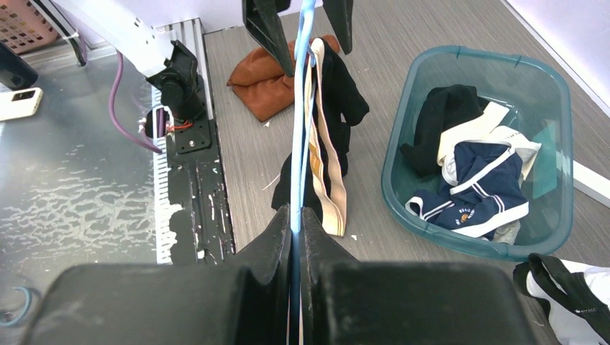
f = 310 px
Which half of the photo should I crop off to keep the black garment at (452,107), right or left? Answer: Left
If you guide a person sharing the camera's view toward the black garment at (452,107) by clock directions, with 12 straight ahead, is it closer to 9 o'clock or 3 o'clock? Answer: 3 o'clock
